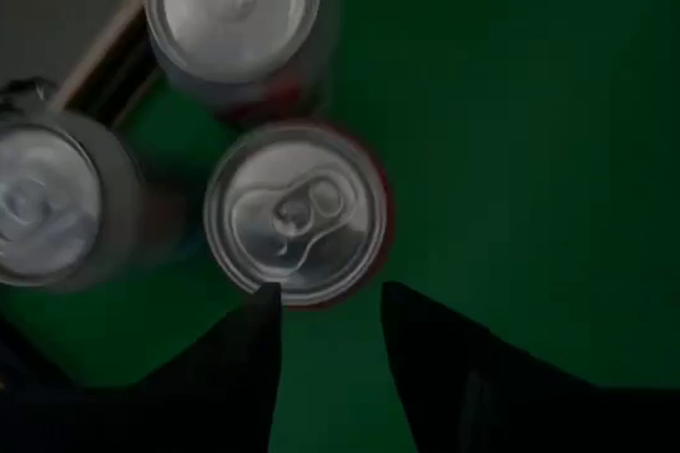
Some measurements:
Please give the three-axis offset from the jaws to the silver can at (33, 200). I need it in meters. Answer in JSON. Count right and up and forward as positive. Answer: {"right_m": -0.093, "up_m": 0.020, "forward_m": 0.029}
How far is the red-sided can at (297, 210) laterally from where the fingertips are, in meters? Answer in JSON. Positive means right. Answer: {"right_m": -0.008}
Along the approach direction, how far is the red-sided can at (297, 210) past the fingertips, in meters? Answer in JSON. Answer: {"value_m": 0.018}
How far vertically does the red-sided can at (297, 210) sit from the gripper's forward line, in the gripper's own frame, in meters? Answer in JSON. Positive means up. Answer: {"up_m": 0.020}
